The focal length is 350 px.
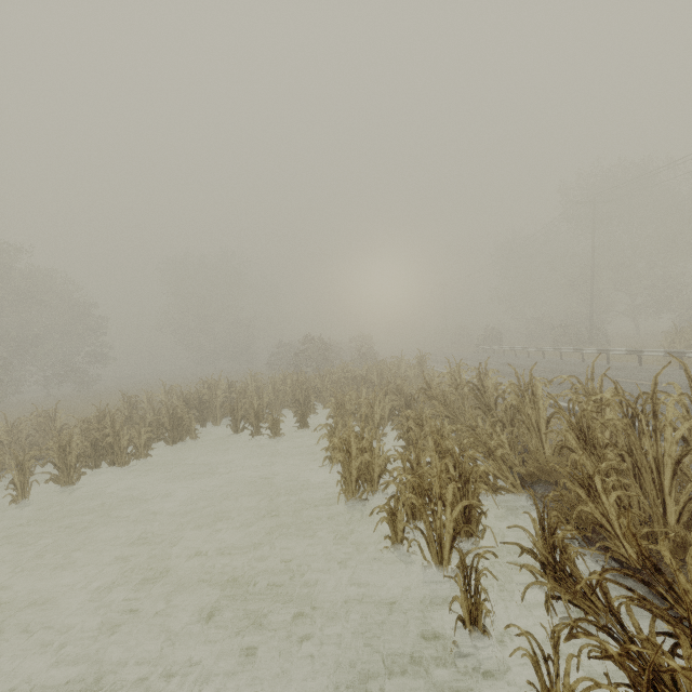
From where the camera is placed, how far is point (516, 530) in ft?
18.4

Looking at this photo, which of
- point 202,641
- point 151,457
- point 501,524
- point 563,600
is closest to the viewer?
point 563,600

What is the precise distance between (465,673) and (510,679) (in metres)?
0.43

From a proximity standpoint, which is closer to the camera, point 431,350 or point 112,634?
point 112,634

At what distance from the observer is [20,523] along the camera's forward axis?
310 inches

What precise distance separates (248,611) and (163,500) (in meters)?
5.15

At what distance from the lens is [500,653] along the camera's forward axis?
3732 millimetres

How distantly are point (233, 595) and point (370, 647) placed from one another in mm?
2220

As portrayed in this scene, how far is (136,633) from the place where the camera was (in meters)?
4.53

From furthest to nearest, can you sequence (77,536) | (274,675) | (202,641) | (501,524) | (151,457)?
(151,457), (77,536), (501,524), (202,641), (274,675)

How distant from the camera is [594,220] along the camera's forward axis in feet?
91.1

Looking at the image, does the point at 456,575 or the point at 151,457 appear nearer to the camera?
the point at 456,575

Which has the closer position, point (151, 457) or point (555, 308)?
point (151, 457)

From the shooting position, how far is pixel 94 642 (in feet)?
14.6

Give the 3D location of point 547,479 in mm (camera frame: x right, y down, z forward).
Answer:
(3440, 2278, 5902)

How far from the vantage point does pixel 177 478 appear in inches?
392

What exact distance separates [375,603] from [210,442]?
32.4 ft

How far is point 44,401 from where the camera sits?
26203 millimetres

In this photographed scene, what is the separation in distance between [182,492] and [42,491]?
4.04 m

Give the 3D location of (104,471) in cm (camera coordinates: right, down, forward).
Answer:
(-742, 387, 1062)

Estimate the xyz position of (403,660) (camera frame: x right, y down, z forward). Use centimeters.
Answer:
(63, 342, 377)
